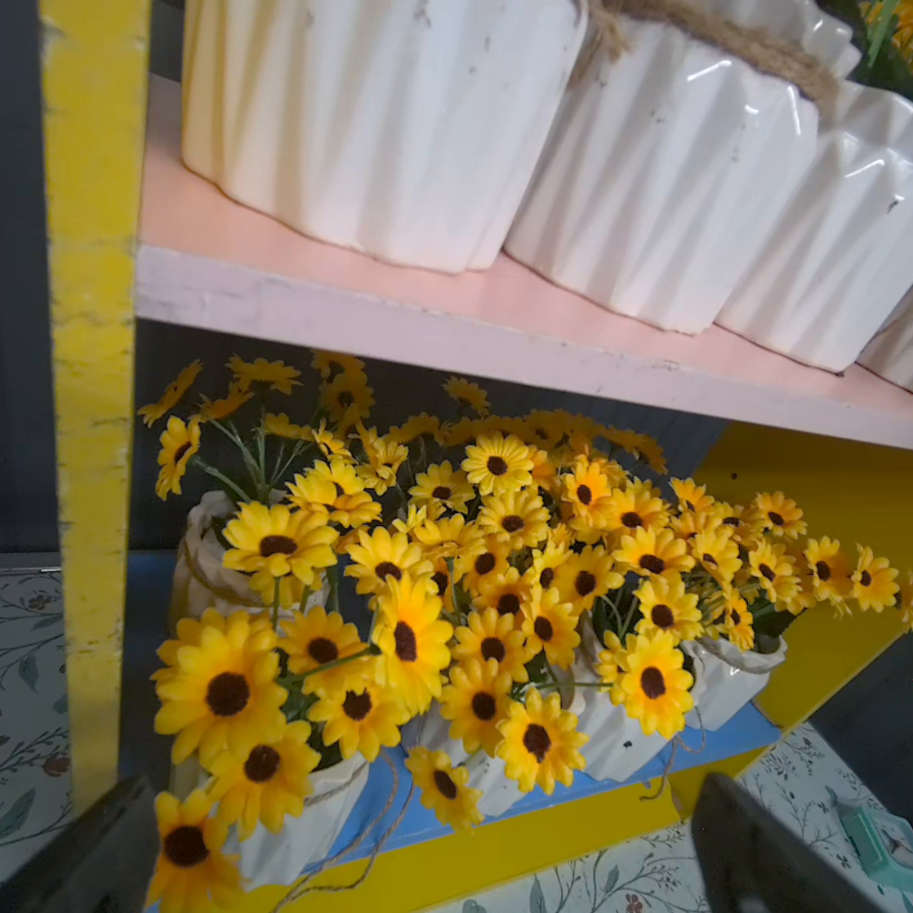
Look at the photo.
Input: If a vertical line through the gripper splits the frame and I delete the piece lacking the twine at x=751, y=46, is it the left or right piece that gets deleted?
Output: left
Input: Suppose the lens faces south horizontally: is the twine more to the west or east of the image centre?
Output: west
